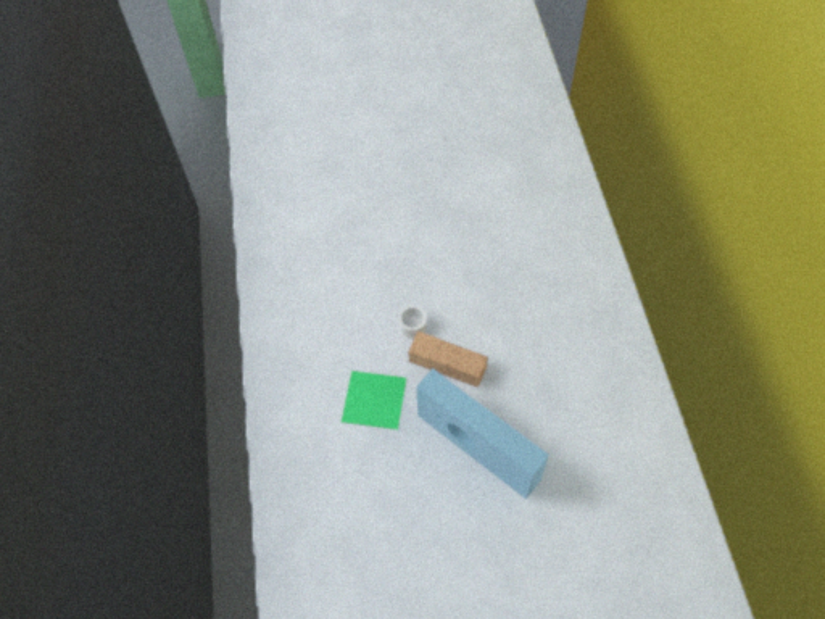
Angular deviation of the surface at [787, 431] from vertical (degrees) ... 0°
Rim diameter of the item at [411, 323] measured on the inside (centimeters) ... 2.8 cm
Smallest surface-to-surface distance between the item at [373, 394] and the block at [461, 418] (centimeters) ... 2.0 cm
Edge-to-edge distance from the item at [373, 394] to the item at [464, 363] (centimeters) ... 2.0 cm
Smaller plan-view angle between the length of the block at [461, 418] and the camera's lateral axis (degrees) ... 40°
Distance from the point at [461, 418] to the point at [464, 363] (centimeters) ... 10.6 cm
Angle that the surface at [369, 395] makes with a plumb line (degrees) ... 90°
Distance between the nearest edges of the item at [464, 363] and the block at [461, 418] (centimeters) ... 3.4 cm
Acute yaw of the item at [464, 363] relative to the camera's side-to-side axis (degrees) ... 23°
